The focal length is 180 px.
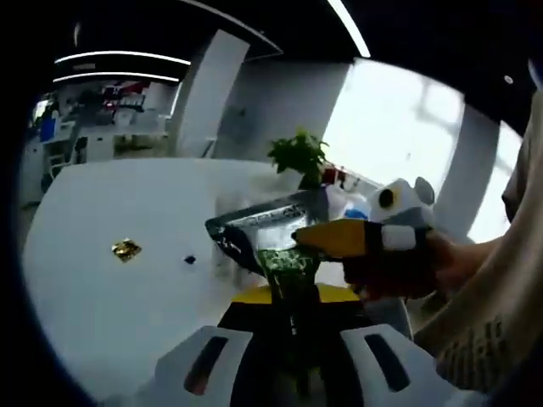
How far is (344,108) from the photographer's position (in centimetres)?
216.2

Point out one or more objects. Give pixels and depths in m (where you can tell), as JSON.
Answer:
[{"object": "small gold packet", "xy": [125, 250]}, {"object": "white table", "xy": [102, 305]}, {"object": "potted plant", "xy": [301, 156], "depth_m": 1.011}, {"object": "dark sachet", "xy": [259, 229], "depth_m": 0.139}]

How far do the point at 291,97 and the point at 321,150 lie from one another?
81.78 inches

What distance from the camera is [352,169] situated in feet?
7.37

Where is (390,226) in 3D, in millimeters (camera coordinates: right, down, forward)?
(87, 15, 137)

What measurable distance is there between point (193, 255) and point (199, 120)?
2687 mm

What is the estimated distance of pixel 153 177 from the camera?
628 millimetres

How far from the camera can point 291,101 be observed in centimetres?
252.8

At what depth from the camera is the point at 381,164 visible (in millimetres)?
2026

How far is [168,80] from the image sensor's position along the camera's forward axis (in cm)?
350.7

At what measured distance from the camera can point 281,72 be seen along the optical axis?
8.270 feet

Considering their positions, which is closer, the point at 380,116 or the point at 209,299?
the point at 209,299

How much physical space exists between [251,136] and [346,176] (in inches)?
82.60

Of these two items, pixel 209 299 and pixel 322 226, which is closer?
pixel 322 226

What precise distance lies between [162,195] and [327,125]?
92.45 inches

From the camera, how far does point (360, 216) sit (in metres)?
0.87

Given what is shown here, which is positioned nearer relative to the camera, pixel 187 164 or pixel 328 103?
pixel 187 164

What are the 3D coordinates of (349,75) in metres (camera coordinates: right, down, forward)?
(0.886, -1.968, 2.014)
